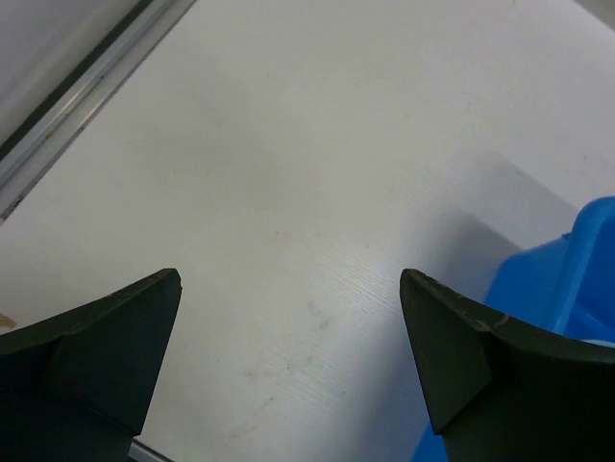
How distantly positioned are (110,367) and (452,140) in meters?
0.41

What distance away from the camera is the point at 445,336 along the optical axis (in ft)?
0.34

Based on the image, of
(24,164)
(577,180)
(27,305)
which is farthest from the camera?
(577,180)

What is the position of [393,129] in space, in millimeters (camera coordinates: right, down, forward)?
(89, -114, 401)

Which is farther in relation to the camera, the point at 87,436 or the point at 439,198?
the point at 439,198

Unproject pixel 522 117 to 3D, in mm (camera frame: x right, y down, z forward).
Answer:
(252, -140, 441)

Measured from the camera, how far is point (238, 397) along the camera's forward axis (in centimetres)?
32.3

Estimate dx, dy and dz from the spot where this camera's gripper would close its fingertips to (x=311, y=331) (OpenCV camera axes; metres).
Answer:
(0.007, 0.071, 0.197)

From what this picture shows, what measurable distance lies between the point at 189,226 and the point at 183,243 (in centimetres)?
1.6

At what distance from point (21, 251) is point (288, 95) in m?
0.28

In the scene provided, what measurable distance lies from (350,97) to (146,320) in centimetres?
34.3

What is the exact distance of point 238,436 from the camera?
318mm

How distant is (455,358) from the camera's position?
0.319ft

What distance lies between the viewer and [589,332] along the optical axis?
40.6cm

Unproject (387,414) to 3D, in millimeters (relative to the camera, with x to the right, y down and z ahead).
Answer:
(72, 165, 347)

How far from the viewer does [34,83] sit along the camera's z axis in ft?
1.16

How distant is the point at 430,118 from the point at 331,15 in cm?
15.8

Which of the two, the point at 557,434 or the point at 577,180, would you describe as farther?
the point at 577,180

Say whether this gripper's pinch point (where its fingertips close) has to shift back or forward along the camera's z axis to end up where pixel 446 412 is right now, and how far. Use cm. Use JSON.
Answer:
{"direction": "back", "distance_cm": 4.5}

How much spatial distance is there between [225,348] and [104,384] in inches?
9.64

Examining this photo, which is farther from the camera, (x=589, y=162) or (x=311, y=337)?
(x=589, y=162)

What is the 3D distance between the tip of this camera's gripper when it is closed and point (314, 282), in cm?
20.7

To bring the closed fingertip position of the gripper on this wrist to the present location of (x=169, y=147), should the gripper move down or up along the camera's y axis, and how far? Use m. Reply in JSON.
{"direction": "up", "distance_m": 0.099}

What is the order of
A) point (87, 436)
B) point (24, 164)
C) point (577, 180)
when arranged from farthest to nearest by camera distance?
point (577, 180), point (24, 164), point (87, 436)

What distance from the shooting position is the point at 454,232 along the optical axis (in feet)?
1.30

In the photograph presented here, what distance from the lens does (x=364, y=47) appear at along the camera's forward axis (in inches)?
16.23

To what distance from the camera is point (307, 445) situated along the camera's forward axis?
32.9 centimetres
